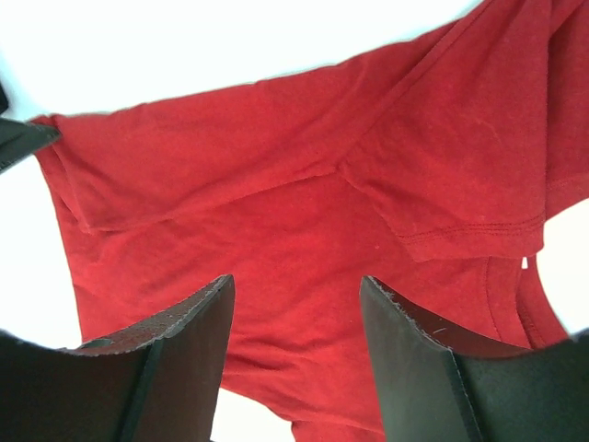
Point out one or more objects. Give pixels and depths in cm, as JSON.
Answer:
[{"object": "red t-shirt", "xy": [277, 203], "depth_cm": 32.6}]

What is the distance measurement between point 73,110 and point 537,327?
20.57 inches

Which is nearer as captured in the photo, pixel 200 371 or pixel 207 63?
pixel 200 371

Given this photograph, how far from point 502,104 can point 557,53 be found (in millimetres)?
48

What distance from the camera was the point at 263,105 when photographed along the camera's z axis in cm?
30.8

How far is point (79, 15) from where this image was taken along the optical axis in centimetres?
35.4

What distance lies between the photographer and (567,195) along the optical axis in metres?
0.23

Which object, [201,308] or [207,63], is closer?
[201,308]

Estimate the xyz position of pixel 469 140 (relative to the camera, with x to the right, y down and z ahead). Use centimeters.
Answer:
(10.8, -5.9, 22.7)

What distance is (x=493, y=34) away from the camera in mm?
217

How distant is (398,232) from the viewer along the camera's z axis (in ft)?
0.89

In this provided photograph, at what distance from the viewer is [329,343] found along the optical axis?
1.096 feet

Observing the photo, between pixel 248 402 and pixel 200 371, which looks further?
pixel 248 402

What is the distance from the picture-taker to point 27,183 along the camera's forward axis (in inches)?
18.54

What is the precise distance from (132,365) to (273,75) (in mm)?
294

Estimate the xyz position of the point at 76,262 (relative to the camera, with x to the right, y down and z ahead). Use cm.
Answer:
(-29.7, 4.0, 45.5)

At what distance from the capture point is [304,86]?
0.29 m

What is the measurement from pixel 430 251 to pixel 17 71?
1.671ft
